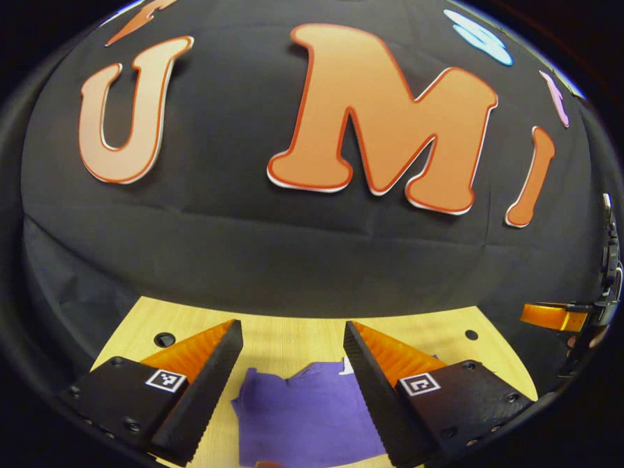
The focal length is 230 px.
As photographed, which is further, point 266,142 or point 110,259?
point 110,259

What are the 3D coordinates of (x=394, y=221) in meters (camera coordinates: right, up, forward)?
(0.143, 0.026, 0.370)

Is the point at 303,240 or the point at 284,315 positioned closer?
the point at 303,240

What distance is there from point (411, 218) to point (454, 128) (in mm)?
196

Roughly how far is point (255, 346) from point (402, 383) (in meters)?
0.492

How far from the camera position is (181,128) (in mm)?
275

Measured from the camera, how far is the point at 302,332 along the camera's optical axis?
530mm

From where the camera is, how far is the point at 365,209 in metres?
0.357

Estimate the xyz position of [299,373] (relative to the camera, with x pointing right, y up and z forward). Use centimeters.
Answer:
(-2.1, -33.8, 39.2)

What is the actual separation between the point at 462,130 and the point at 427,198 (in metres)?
0.154

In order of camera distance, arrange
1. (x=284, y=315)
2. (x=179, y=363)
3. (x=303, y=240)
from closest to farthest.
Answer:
(x=179, y=363) → (x=303, y=240) → (x=284, y=315)

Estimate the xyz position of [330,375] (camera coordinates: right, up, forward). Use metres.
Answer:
(0.047, -0.350, 0.398)

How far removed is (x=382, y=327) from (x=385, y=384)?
22.19 inches

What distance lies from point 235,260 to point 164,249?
0.165 metres

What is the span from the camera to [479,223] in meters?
0.357

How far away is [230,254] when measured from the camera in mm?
408

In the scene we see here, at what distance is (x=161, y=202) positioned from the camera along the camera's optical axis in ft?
1.119

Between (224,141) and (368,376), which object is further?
(224,141)

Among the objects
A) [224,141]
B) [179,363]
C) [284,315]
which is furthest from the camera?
[284,315]

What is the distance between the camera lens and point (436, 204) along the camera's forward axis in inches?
13.49

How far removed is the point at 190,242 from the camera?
0.392m

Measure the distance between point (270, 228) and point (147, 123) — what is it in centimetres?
31.1

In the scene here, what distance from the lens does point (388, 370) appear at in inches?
3.20
